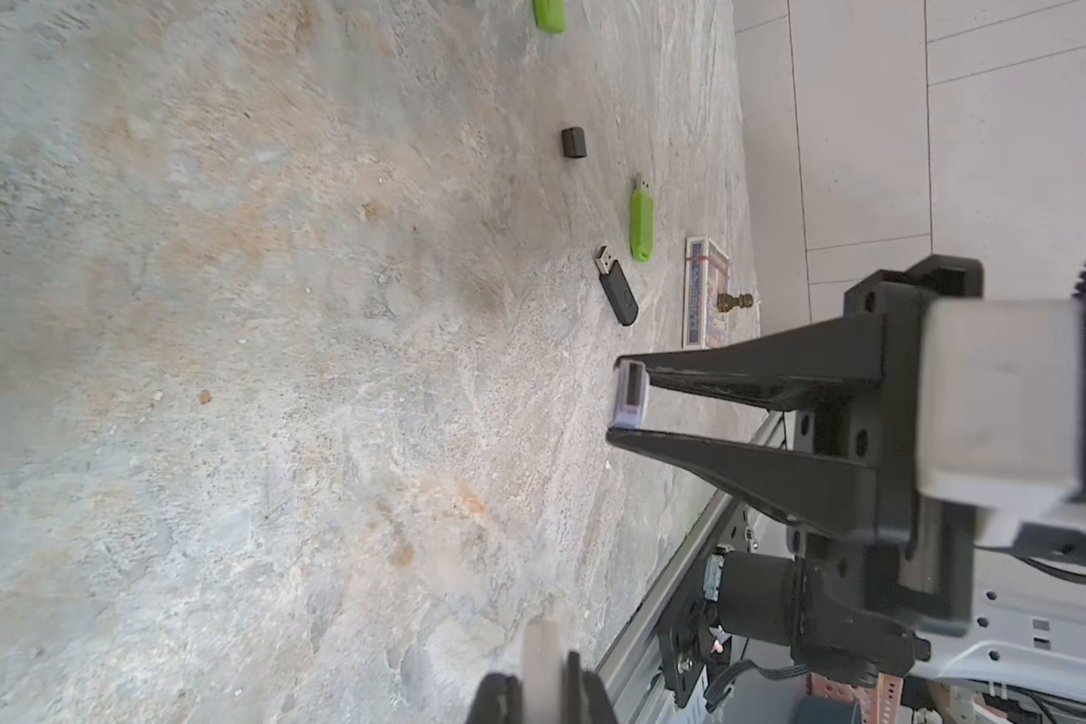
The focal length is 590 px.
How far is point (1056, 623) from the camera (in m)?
0.361
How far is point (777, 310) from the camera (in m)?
0.711
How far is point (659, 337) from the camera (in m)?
0.427
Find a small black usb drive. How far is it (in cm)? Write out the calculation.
Position in the image: (621, 300)
Edge pixels: (599, 250), (633, 323)
Span in the image = √((633 − 599)² + (323 − 250)²) = 81 px
True span ≈ 5.0 cm
Distance from the camera = focal length × true span ÷ span in the image = 590 × 5.0 ÷ 81 = 36.4 cm
